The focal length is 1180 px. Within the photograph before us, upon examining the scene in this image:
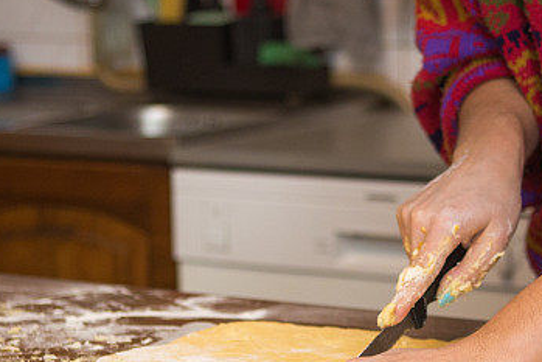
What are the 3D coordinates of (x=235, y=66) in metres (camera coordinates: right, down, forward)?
(-0.07, -0.23, 2.40)

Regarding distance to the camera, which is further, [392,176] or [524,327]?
[392,176]

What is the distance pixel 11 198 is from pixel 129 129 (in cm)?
35

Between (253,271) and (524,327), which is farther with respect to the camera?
(253,271)

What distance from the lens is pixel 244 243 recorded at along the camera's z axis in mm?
1896

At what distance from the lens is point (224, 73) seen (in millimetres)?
2403

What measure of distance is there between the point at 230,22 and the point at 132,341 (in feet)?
4.62

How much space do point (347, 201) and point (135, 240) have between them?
389 millimetres

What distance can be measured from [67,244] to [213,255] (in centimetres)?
29

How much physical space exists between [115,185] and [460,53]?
0.94 meters

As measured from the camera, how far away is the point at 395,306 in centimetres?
93

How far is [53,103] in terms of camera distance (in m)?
2.58

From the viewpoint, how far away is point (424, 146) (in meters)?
1.93

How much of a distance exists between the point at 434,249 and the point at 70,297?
0.41 meters

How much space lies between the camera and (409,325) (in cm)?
97

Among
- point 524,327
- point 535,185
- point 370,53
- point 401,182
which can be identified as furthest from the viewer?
point 370,53

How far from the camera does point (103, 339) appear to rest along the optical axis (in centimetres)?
105

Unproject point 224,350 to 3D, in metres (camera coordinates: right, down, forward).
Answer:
(-0.04, 0.15, 1.02)

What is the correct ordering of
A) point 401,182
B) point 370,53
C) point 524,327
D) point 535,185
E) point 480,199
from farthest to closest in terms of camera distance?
point 370,53 → point 401,182 → point 535,185 → point 480,199 → point 524,327

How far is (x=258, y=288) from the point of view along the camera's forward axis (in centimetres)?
192

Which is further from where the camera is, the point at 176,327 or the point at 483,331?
the point at 176,327

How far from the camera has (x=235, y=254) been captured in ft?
6.26

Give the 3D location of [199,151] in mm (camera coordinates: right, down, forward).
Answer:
(-115, -48, 1920)
